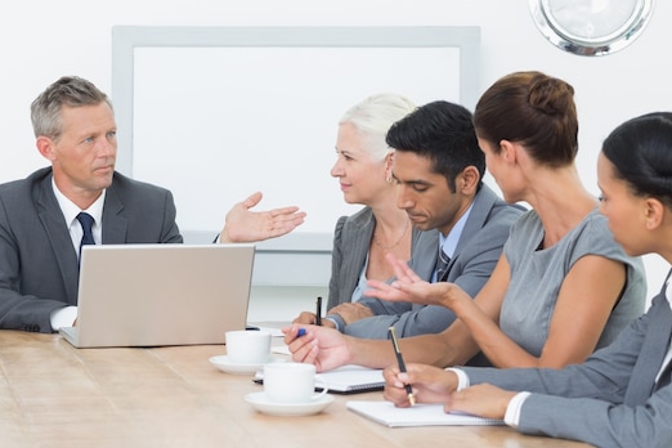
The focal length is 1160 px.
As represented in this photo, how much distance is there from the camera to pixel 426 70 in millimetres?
4688

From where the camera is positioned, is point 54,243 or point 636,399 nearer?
point 636,399

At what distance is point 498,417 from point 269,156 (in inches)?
117

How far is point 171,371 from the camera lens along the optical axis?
2.47 metres

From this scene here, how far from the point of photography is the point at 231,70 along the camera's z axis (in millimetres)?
4692

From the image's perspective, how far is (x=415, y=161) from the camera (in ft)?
10.0

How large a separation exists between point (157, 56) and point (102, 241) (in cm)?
120

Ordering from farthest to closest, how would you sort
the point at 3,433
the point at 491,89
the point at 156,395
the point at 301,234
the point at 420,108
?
the point at 301,234 → the point at 420,108 → the point at 491,89 → the point at 156,395 → the point at 3,433

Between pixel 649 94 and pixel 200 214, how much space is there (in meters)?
1.94

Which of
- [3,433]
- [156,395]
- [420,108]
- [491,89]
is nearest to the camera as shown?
[3,433]

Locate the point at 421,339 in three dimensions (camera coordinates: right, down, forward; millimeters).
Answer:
(199, 268, 2693)

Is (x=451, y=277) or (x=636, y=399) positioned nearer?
(x=636, y=399)

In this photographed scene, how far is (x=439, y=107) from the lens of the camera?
3101mm

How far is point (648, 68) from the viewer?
4831 millimetres

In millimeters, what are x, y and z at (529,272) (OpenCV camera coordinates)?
(431, 107, 2568)

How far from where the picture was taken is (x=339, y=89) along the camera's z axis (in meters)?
4.70

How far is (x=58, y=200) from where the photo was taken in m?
3.73

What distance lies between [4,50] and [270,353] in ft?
8.31

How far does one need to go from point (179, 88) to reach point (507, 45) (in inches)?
53.6

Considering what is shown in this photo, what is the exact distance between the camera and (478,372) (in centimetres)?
210

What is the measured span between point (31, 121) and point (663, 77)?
2577 millimetres

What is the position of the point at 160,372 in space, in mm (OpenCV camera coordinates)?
(-371, 314, 2442)

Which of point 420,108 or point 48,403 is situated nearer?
point 48,403
